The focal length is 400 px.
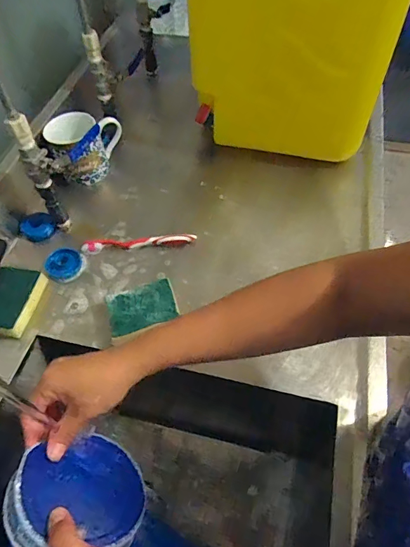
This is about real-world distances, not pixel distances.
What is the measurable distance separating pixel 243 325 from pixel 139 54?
2.585 feet

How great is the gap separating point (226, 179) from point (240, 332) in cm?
42.9

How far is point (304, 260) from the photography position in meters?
0.644

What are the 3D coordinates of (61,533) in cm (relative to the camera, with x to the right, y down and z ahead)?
(-11.3, 20.4, 31.0)

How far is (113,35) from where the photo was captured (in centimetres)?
87.0

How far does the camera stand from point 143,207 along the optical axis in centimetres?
71.2

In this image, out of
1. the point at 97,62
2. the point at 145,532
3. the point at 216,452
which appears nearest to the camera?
the point at 145,532

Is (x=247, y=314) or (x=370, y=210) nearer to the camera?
(x=247, y=314)

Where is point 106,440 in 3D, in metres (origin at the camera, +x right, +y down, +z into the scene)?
(-0.102, 0.173, 0.411)

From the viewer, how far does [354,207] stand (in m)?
0.701

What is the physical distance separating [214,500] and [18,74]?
0.899 metres

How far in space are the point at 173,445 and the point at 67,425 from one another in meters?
0.471

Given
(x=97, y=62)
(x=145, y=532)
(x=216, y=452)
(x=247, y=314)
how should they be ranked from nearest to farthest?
(x=247, y=314), (x=145, y=532), (x=97, y=62), (x=216, y=452)

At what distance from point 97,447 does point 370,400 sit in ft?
1.125

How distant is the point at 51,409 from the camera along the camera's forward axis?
37.2 centimetres

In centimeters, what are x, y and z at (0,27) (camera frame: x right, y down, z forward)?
(-36.4, -43.8, 70.6)

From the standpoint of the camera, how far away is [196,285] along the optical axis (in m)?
0.608

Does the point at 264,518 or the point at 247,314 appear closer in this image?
the point at 247,314

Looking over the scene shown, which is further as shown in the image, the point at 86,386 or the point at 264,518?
the point at 264,518

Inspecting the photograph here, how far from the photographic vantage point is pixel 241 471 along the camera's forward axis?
30.27 inches

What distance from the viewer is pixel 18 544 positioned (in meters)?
0.316

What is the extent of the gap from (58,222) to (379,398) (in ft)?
1.793

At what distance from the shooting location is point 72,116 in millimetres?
678
